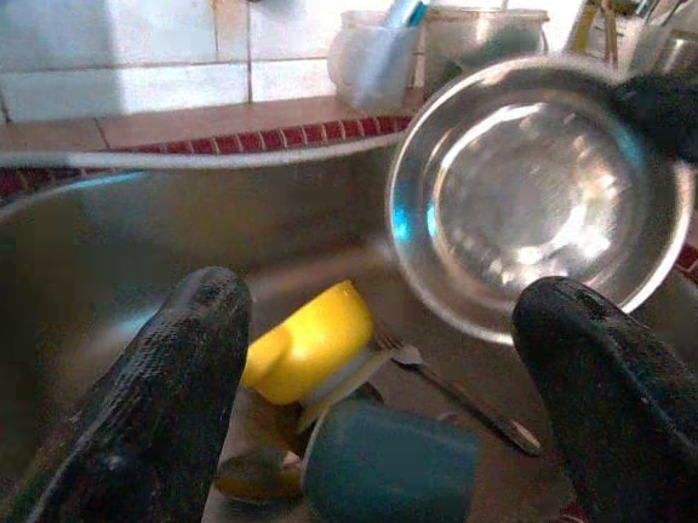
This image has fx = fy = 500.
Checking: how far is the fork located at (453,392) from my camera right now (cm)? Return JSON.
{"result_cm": 40.4}
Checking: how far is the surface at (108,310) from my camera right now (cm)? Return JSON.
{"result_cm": 36.0}
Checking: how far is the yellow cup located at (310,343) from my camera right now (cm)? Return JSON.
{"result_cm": 32.2}
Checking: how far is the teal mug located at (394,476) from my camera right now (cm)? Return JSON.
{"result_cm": 27.1}
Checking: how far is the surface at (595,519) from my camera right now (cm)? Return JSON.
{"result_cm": 7.4}
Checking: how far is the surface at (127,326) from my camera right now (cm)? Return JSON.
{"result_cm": 37.5}
